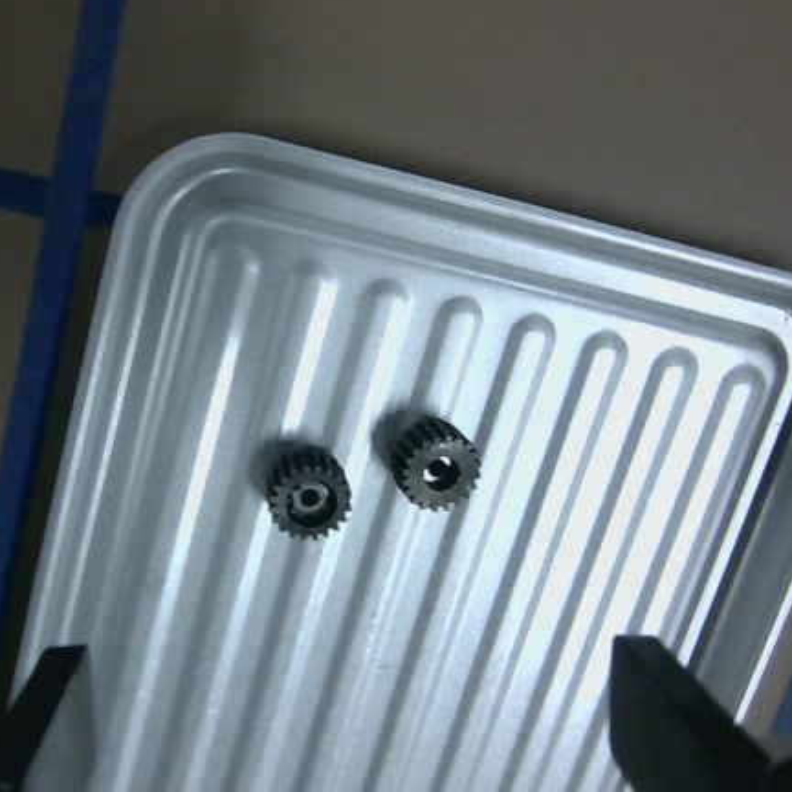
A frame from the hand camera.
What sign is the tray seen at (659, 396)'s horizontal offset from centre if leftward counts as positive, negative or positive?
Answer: negative
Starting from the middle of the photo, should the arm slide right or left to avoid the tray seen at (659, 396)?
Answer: left
